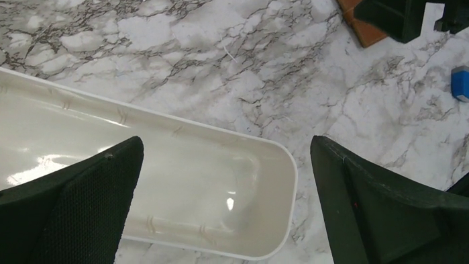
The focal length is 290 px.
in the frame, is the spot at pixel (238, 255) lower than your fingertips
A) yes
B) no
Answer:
A
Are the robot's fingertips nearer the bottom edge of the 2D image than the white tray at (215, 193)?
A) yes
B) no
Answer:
B
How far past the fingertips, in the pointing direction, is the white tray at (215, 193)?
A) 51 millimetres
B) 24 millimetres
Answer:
A
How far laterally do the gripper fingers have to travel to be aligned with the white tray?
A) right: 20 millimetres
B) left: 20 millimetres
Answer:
B
